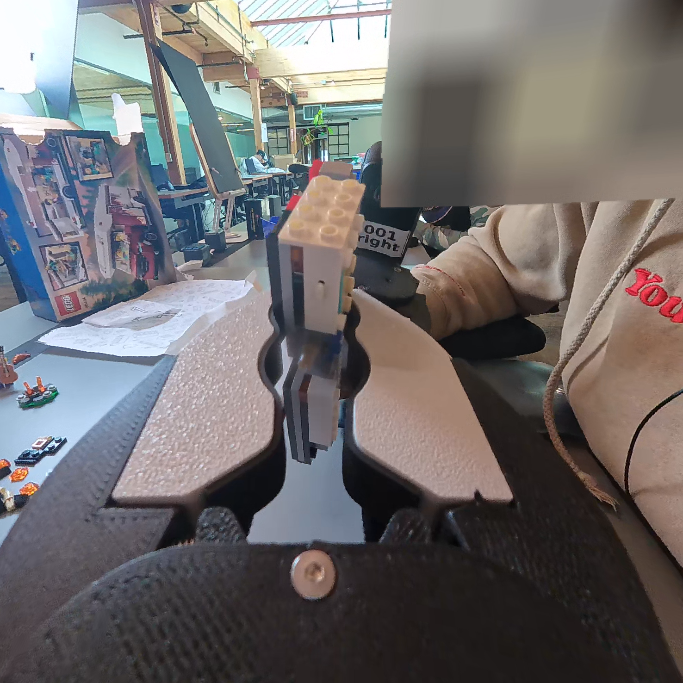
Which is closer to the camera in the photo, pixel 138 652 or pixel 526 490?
pixel 138 652

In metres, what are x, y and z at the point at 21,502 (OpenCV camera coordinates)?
(-0.215, 0.107, 0.241)

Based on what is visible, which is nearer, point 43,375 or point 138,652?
point 138,652

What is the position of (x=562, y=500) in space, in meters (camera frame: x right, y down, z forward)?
(0.037, 0.027, 0.068)

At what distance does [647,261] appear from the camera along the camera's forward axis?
0.790 ft

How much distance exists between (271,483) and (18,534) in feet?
0.135

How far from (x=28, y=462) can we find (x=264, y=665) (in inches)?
13.01

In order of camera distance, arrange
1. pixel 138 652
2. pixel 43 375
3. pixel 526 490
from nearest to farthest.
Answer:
pixel 138 652 < pixel 526 490 < pixel 43 375

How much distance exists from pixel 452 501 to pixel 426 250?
37.84 inches

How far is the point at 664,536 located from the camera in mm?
212

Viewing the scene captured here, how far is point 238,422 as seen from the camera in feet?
0.251

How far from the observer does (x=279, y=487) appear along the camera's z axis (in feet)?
0.263

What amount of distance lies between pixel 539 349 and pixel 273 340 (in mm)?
399

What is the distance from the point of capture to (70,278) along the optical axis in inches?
20.58

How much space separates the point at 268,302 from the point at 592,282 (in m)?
0.270

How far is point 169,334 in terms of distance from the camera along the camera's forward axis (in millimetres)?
470

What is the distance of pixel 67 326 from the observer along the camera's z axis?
0.478 meters

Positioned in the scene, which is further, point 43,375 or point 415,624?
point 43,375

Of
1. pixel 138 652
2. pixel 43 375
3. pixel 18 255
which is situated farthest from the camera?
pixel 18 255

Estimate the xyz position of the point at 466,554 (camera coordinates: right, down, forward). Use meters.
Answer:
(0.017, 0.029, 0.056)

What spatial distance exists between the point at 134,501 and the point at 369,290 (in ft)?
0.675

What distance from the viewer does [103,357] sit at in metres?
0.429

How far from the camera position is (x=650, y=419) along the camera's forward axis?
0.712 ft
